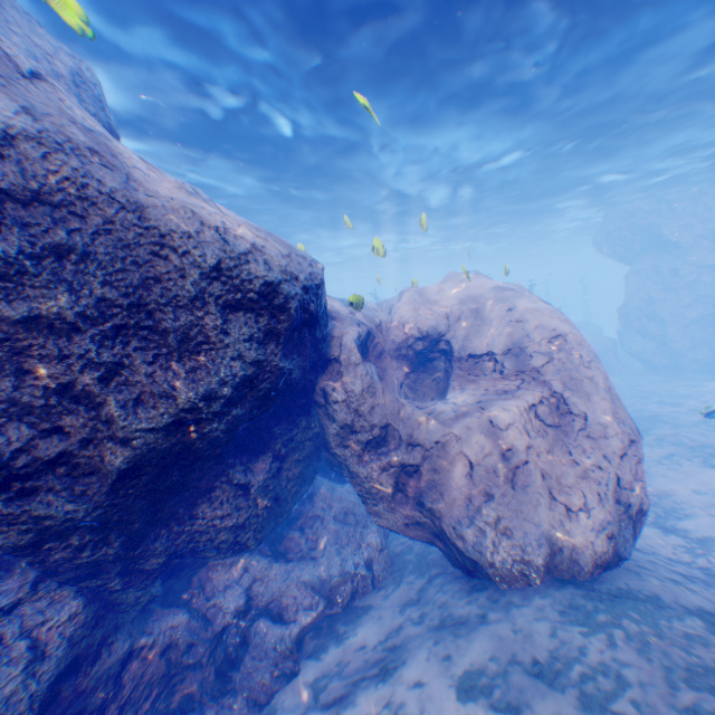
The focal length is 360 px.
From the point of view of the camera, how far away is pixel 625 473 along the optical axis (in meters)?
6.12

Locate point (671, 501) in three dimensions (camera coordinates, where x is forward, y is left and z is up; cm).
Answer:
(1005, -884, -403)

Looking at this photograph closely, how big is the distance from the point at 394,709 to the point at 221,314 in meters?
4.93

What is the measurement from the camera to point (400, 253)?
39469mm

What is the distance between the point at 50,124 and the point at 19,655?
5.55m

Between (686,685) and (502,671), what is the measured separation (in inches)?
71.9

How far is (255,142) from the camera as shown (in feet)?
43.5

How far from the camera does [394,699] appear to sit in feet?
13.7

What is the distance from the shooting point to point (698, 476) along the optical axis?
11.2 meters

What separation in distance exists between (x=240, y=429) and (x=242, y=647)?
397 cm

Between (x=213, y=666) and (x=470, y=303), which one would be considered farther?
(x=470, y=303)

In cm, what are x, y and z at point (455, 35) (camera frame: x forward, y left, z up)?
(899, -246, 811)

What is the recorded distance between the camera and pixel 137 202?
3.82 m

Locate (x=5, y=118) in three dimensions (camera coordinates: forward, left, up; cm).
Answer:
(321, 317, 214)

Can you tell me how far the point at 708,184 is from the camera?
79.2 ft

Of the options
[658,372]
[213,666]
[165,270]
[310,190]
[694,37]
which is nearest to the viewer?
[165,270]

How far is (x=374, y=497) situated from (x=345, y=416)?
165 centimetres

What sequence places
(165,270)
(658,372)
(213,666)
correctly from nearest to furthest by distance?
1. (165,270)
2. (213,666)
3. (658,372)

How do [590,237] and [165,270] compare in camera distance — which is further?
[590,237]

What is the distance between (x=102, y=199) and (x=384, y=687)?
6448mm

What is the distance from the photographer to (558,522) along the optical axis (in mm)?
5660

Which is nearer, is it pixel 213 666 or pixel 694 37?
pixel 213 666

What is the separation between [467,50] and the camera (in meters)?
9.57
